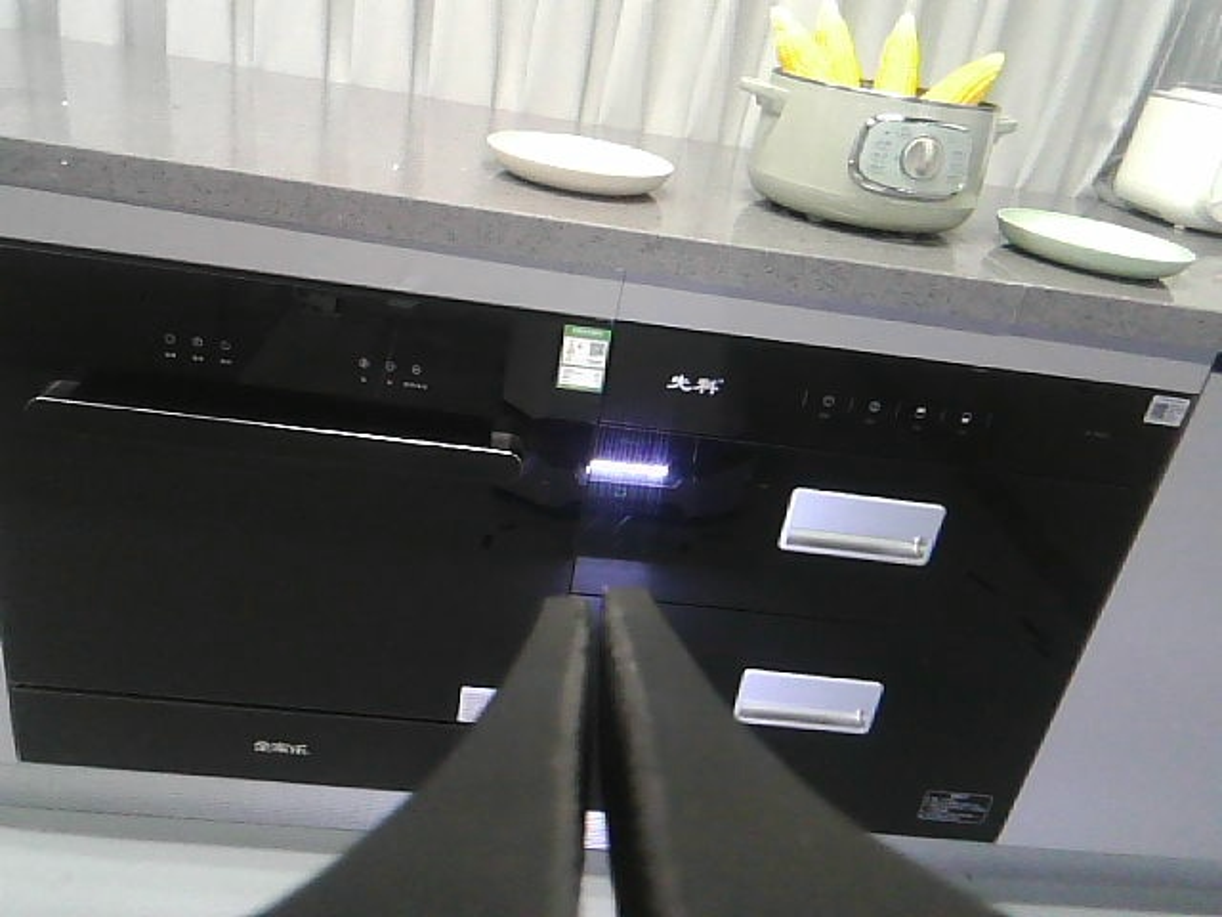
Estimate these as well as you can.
In this photo, the way the pot located at (863, 157) must go, left or right, to reach the cream plate located at (583, 170) is left.
The corn located at (965, 86) is offset from the pot located at (863, 157), in the camera's directions, by 0.129 metres right, 0.097 metres up and 0.086 metres forward.
